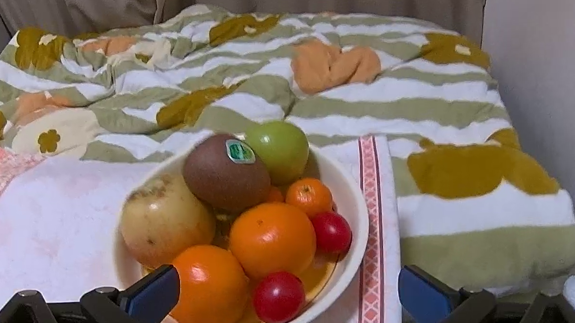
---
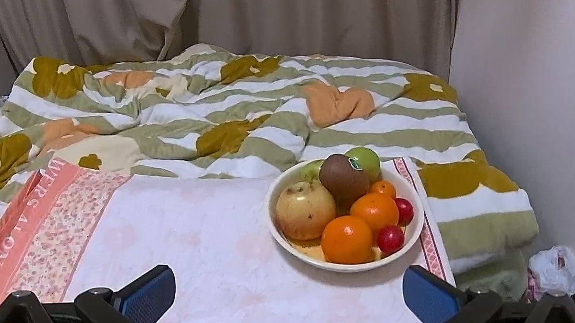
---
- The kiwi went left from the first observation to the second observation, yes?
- no
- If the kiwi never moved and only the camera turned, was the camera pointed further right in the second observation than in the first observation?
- no
